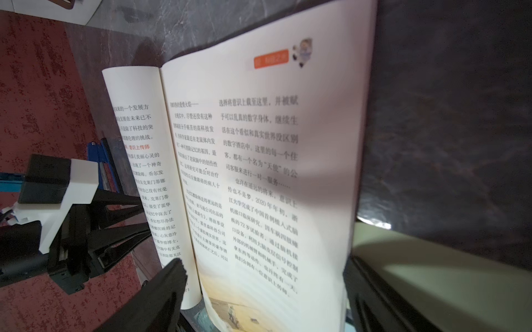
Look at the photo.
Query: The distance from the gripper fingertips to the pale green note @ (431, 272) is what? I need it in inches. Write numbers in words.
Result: three inches
